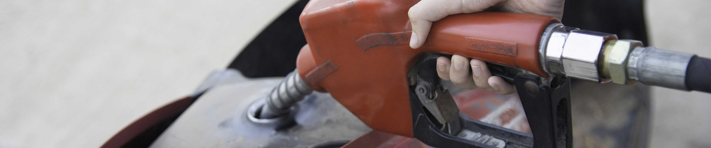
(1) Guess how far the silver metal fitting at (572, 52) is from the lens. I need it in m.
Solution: 0.644
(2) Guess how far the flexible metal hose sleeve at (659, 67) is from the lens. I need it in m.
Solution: 0.599
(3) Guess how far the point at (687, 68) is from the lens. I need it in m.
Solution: 0.585
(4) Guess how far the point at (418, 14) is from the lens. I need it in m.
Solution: 0.736
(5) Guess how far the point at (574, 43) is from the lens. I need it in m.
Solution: 0.644
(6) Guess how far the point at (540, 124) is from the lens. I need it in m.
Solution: 0.754
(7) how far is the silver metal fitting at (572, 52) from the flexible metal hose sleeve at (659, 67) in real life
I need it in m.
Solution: 0.076
